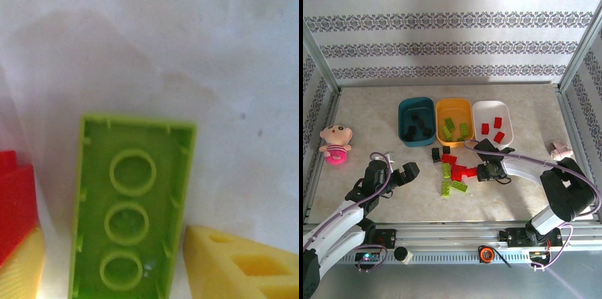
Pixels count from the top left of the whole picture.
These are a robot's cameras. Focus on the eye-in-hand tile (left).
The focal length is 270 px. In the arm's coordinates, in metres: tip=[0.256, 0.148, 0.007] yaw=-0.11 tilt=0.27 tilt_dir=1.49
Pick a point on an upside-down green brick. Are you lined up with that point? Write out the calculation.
Upside-down green brick: pixel (130, 217)
Where the gripper would land: (114, 239)
Gap right in the picture ~ 0.006 m
Gap up in the picture ~ 0.010 m
Picture right, in the arm's axes = (cos(yaw), sin(yaw)) = (cos(-0.11), sin(-0.11)) = (0.994, -0.110)
Picture up, in the arm's axes = (-sin(yaw), cos(yaw)) = (0.110, 0.994)
Move = gap right * picture right + gap up * picture up = 0.006 * (0.994, -0.110) + 0.010 * (0.110, 0.994) = (0.007, 0.009) m
Target = tip + move = (0.256, 0.148) + (0.007, 0.009) = (0.263, 0.157) m
Length of the move = sqrt(0.007**2 + 0.009**2) = 0.011 m
Lined up (within 0.02 m)? 0.011 < 0.02, so yes
